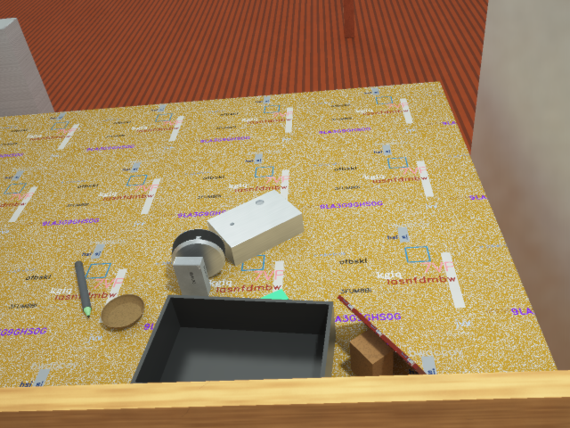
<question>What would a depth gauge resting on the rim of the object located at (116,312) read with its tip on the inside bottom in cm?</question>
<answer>1.1 cm</answer>
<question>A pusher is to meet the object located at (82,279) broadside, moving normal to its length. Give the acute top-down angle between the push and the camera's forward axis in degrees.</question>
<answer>67°</answer>
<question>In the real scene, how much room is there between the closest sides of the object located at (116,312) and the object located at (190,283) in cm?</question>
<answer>5.8 cm</answer>
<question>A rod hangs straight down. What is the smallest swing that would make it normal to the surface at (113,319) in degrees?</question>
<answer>2°</answer>
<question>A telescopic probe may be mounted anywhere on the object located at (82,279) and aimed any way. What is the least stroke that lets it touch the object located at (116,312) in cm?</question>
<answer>2.1 cm</answer>
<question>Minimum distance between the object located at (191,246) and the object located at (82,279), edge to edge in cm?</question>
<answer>14.2 cm</answer>
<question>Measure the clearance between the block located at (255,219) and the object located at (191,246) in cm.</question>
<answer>0.6 cm</answer>
